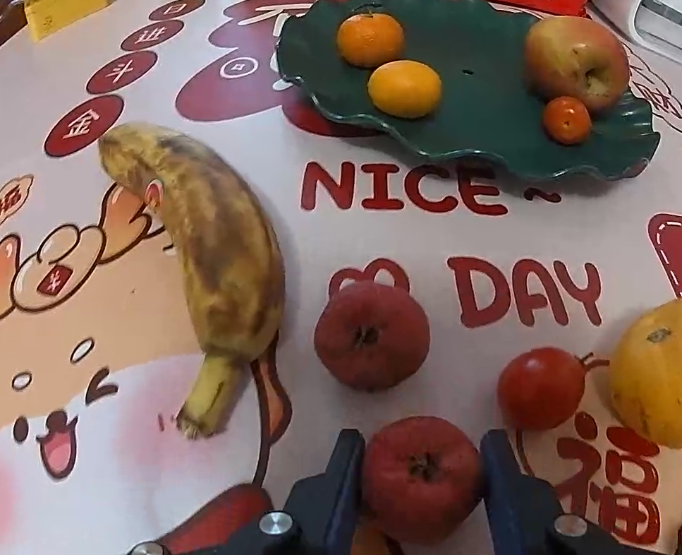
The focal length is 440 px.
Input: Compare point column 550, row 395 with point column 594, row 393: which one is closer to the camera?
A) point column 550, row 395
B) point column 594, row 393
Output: A
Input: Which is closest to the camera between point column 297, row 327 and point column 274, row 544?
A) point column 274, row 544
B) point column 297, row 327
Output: A
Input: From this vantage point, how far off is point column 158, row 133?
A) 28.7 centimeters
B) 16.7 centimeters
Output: B
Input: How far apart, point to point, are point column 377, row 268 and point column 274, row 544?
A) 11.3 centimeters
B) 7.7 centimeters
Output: A
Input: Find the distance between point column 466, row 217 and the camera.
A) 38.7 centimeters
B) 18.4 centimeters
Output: B
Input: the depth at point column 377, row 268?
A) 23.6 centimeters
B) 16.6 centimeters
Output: B
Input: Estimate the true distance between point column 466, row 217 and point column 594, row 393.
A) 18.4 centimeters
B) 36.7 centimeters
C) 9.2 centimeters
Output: C
